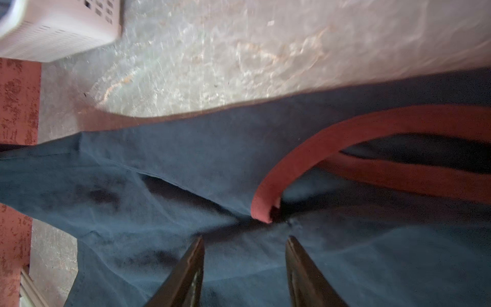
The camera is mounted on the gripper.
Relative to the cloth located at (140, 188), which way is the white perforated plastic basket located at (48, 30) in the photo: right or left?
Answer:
Left.
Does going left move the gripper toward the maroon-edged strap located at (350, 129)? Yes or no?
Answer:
No.
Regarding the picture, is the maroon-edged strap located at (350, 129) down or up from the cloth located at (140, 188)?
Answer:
Up.
